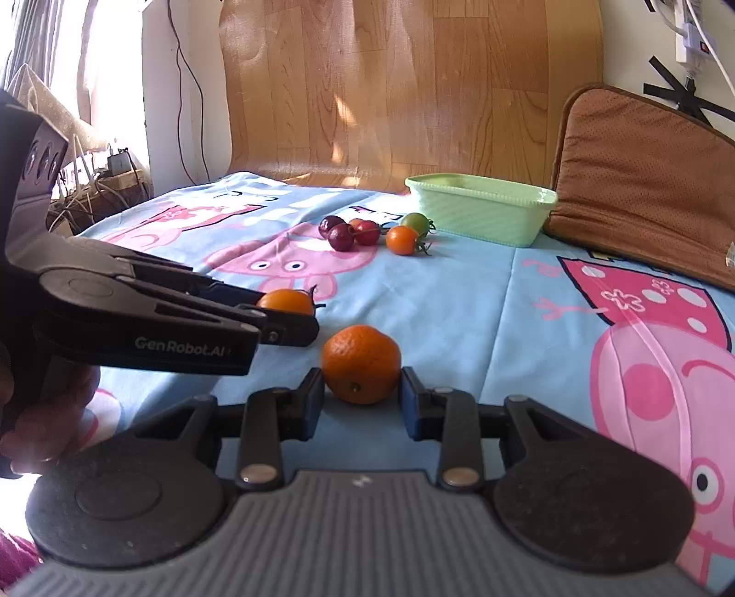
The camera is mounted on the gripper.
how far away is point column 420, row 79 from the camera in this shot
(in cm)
Maybe 47.2 centimetres.

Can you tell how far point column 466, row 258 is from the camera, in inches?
Looks like 11.9 inches.

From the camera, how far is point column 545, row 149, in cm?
44.5 centimetres from the camera.

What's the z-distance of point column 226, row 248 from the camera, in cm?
Approximately 33.8 centimetres.

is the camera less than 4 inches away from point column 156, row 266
Nope

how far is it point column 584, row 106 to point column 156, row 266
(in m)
About 0.550 metres.

